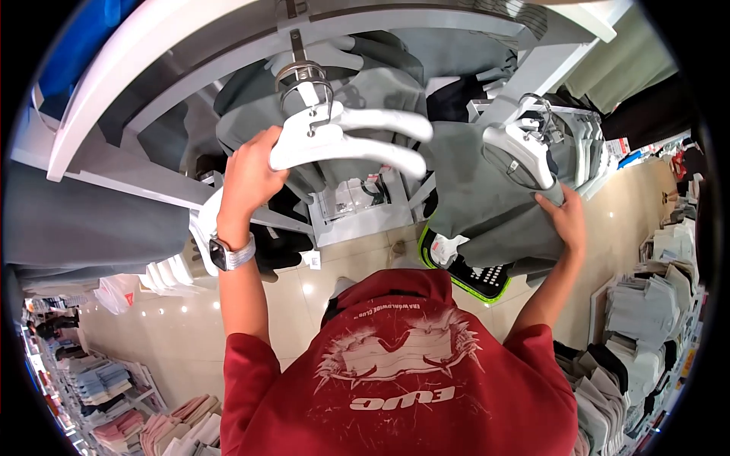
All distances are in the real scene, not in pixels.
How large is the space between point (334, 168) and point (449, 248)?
0.79 meters

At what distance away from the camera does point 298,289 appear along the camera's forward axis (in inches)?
55.15

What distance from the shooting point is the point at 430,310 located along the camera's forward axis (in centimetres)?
36.7

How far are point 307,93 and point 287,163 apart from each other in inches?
4.96

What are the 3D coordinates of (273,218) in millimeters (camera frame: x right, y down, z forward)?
(-561, -90, 1395)

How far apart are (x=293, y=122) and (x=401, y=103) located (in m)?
0.31

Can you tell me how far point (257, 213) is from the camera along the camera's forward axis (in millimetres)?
1413

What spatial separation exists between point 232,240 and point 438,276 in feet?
1.49

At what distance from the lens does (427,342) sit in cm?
28.6

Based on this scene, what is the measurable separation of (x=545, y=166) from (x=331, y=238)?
4.008 feet

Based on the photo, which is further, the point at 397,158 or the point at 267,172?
the point at 397,158

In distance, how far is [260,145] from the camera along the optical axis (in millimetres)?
254

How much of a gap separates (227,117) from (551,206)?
609mm

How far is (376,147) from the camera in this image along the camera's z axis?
0.34m

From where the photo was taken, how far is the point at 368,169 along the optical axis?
0.98m

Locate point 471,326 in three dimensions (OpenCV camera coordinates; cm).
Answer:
(15.1, 13.0, 27.7)

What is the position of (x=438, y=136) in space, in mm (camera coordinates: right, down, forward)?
(168, -212, 465)

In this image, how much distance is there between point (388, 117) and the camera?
0.34 m

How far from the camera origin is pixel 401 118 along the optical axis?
14.09 inches
